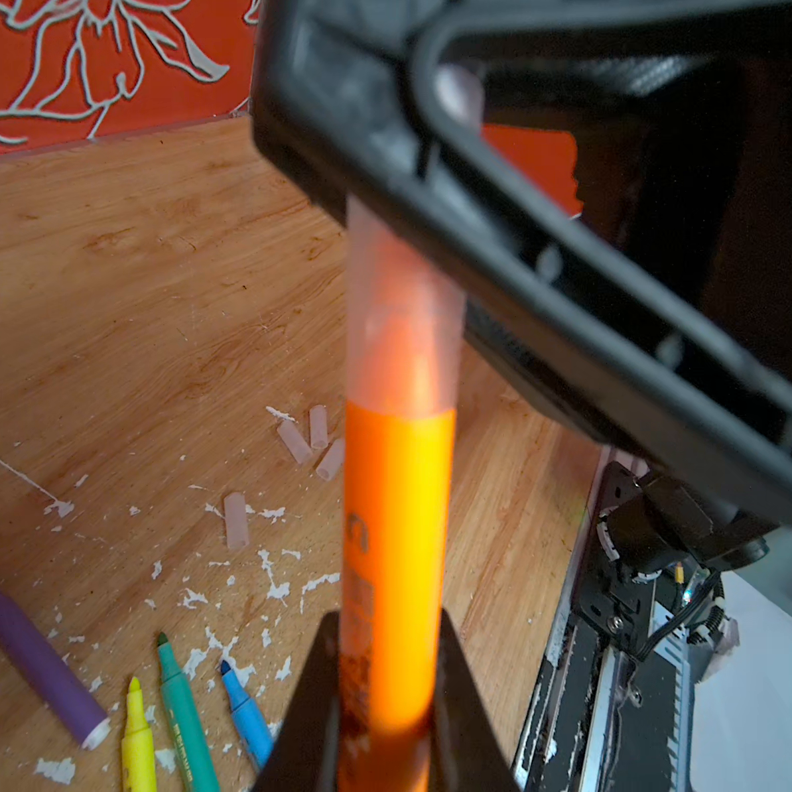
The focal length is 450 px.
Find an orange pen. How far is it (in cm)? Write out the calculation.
Location: (384, 671)
Opposite edges: (345, 494), (447, 496)
Size in the image = √((447 − 345)² + (496 − 494)²) = 102 px
True size ≈ 1.5 cm
Depth = focal length × true size ÷ size in the image = 450 × 1.5 ÷ 102 = 6.6 cm
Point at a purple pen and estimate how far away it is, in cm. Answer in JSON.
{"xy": [8, 624], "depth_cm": 25.4}
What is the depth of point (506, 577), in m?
0.39
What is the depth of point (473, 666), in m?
0.34
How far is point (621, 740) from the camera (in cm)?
34.2
